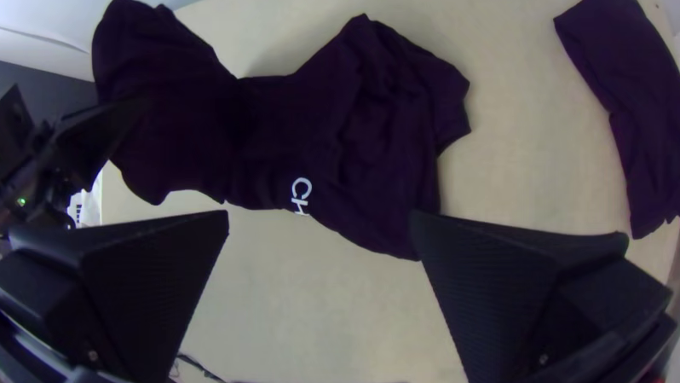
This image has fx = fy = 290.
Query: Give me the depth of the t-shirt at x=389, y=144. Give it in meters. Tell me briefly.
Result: 0.323 metres from the camera.
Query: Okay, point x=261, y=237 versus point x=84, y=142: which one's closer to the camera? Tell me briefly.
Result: point x=84, y=142
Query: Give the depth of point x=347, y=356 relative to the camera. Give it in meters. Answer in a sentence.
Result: Point x=347, y=356 sits about 0.375 metres away.
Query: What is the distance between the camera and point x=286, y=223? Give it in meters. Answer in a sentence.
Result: That's 0.394 metres.
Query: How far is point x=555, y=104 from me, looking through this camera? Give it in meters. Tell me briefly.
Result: 0.260 metres from the camera.
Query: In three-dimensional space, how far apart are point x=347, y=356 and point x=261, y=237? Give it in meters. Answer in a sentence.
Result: It's about 0.216 metres.
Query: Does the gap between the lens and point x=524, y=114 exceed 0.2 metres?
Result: Yep.
